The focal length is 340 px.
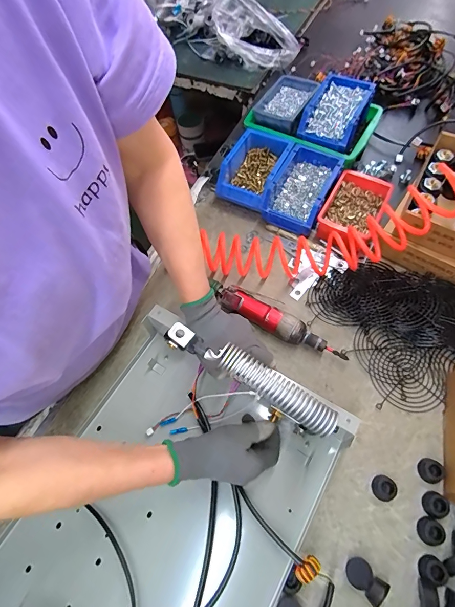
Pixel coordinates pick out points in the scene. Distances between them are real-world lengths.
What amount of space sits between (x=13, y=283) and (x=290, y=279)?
46.0 cm

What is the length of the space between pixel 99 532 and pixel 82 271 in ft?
1.162

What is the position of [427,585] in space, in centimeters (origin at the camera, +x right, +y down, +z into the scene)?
(23.2, 32.8, 41.3)

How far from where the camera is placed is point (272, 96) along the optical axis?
747 mm

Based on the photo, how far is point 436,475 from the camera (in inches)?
18.41

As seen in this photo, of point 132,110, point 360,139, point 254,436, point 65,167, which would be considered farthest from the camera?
point 360,139

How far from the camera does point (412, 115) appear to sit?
2.658 feet

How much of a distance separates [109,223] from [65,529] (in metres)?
0.407

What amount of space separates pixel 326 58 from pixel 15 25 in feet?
3.102

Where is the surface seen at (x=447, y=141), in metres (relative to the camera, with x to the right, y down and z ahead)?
(0.393, -0.292, 0.618)

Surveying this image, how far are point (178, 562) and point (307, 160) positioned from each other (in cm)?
69.4

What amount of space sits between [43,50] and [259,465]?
0.433 meters

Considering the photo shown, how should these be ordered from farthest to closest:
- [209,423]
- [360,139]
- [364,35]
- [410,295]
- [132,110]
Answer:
1. [364,35]
2. [360,139]
3. [410,295]
4. [209,423]
5. [132,110]

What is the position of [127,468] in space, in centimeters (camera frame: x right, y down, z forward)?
(-10.4, 17.2, 36.2)

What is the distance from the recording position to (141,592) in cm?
41.2

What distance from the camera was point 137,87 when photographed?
0.910ft

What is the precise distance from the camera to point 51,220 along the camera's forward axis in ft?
0.825

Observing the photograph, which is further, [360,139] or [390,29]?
[390,29]

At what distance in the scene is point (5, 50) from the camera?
191 mm

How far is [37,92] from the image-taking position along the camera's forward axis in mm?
214

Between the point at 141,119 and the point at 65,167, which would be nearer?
the point at 65,167

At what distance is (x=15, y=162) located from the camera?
213 mm

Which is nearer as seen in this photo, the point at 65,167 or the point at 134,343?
the point at 65,167
